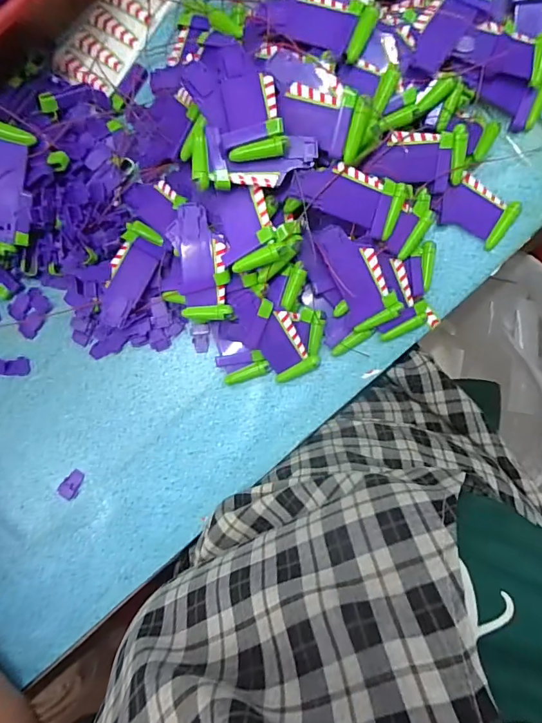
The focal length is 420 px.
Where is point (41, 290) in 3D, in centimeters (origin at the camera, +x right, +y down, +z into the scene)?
(-21.1, -6.5, 38.5)

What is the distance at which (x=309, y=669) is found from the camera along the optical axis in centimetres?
19.7

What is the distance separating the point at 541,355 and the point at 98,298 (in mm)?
736

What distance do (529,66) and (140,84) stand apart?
32.9cm

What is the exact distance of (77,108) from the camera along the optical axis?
37.1 cm

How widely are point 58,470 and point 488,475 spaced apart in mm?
383

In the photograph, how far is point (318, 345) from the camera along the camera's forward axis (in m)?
0.375

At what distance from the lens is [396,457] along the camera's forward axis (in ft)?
1.174

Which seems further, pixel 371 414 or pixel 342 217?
pixel 371 414

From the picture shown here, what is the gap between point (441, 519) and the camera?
0.223 meters

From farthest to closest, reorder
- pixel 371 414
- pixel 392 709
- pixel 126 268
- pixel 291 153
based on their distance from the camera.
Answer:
pixel 371 414 → pixel 126 268 → pixel 291 153 → pixel 392 709

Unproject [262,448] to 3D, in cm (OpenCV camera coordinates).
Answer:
(-0.8, 7.9, 38.2)

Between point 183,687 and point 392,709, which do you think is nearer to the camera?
point 392,709

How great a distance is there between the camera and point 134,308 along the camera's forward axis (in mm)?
367

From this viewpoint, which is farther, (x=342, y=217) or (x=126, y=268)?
(x=126, y=268)

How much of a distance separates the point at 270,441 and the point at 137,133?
0.301 meters

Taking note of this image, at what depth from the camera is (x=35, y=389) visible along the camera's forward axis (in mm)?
392

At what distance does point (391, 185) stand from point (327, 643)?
0.306 m

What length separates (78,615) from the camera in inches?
15.57

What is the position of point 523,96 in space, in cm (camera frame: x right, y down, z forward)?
(21.4, -22.4, 35.6)

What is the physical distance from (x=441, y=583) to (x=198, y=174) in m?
0.294

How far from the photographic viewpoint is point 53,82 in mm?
367

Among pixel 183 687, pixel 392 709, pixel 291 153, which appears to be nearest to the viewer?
pixel 392 709
